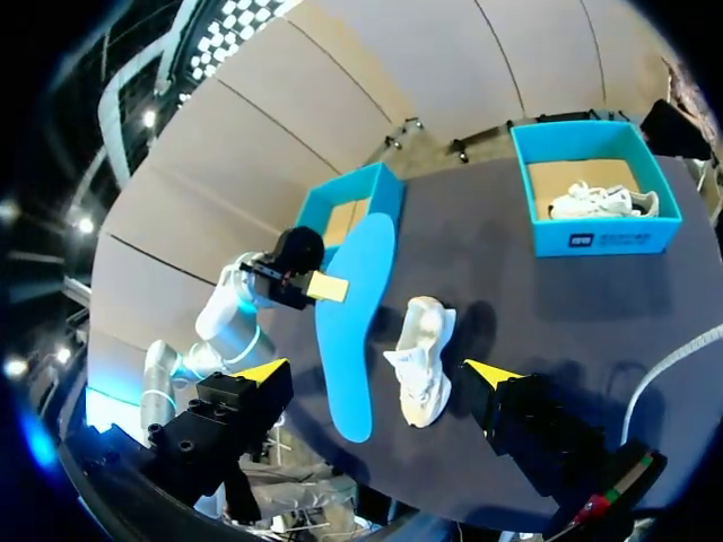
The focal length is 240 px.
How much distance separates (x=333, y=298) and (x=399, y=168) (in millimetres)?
2145

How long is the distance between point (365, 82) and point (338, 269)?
7.821 feet

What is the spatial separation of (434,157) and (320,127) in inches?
42.54

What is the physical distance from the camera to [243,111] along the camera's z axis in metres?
1.35

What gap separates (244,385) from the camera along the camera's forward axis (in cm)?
6.5

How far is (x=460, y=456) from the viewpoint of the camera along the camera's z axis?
0.39 m

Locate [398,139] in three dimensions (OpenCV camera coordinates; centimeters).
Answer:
(22.4, -151.3, 228.7)

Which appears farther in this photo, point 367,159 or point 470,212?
point 367,159

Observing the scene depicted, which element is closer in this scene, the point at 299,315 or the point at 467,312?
the point at 467,312

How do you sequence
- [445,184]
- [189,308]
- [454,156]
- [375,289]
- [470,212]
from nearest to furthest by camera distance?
[375,289] → [470,212] → [445,184] → [189,308] → [454,156]

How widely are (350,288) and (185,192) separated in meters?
1.85

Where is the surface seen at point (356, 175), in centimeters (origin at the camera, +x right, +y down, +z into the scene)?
(-7.3, -35.1, 76.5)

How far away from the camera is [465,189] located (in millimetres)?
633

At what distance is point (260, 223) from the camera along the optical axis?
1841 mm

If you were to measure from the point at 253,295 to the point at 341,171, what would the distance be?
2.17 meters

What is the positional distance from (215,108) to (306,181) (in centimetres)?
112.3

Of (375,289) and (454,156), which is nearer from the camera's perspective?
(375,289)

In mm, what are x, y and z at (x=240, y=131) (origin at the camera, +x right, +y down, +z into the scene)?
(-1110, -1179, 1413)

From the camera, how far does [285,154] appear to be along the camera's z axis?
1.76 metres

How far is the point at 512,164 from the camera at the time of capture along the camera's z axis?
1.844 feet

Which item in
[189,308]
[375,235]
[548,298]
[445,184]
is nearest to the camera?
[375,235]

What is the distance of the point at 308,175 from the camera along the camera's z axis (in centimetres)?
200.0

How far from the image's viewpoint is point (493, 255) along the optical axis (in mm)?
521
